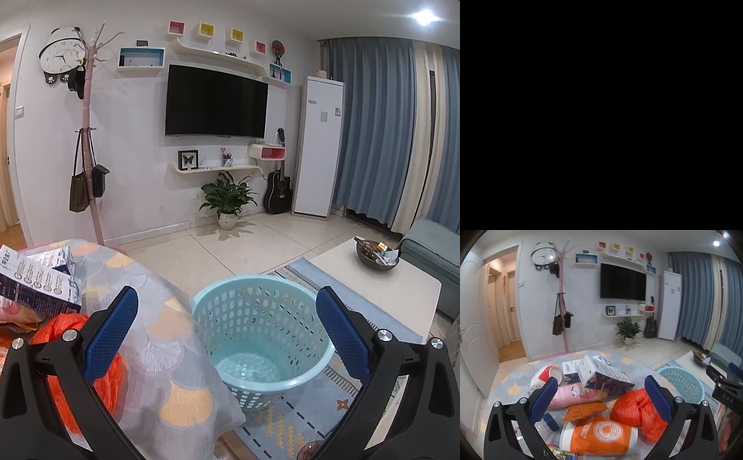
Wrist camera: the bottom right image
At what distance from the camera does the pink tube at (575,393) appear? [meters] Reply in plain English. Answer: The z-distance from the camera to the pink tube at (575,393) is 0.205 m.
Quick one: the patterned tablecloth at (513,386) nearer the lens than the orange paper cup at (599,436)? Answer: No
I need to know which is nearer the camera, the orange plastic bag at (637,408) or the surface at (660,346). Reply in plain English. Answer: Looking at the orange plastic bag at (637,408) and the surface at (660,346), the camera sits closer to the orange plastic bag at (637,408).
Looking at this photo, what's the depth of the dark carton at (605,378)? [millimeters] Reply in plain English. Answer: Along the camera's viewing axis, the dark carton at (605,378) is 189 mm out.
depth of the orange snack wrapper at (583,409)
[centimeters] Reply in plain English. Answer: Along the camera's viewing axis, the orange snack wrapper at (583,409) is 16.0 cm out.
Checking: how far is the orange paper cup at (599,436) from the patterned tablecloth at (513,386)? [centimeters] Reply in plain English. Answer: The orange paper cup at (599,436) and the patterned tablecloth at (513,386) sit about 30.0 cm from each other.
